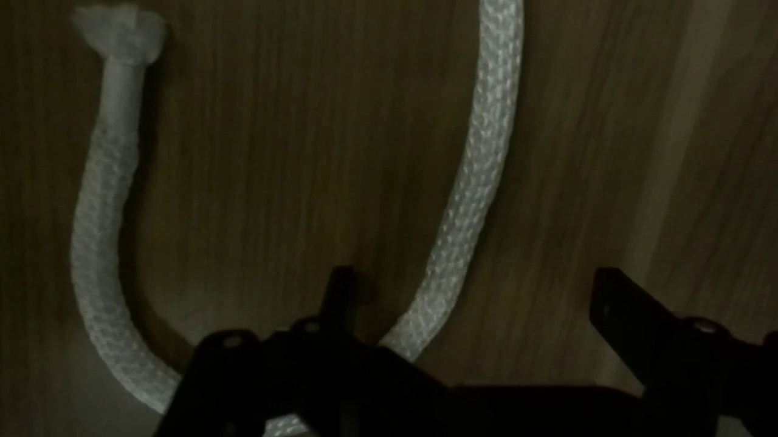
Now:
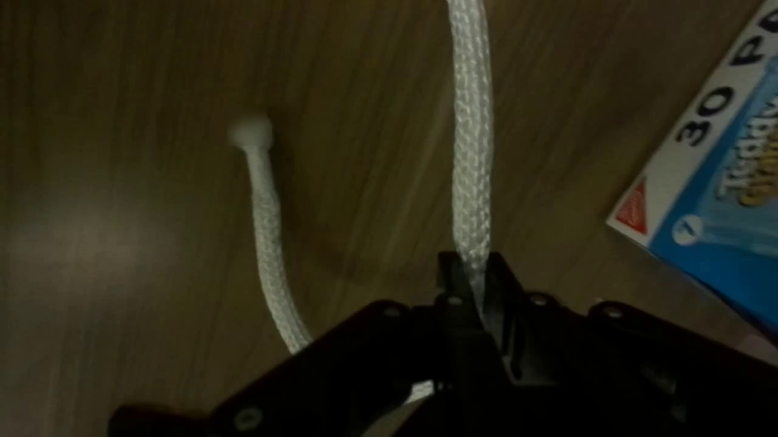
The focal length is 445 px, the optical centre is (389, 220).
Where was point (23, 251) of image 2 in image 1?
out of view
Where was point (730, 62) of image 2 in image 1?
out of view
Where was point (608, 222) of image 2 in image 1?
out of view
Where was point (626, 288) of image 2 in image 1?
out of view
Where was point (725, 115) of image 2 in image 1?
out of view
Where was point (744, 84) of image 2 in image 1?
out of view
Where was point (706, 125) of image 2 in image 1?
out of view
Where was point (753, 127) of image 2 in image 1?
out of view
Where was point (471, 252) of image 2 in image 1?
moved
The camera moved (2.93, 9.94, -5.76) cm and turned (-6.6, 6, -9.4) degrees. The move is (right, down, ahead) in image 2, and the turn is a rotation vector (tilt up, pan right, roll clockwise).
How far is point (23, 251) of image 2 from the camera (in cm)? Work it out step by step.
In image 1: out of view, so can't triangulate
Estimated depth ≈ 25.8 cm
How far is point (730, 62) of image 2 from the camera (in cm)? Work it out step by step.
In image 1: out of view, so can't triangulate
Estimated depth ≈ 23.5 cm
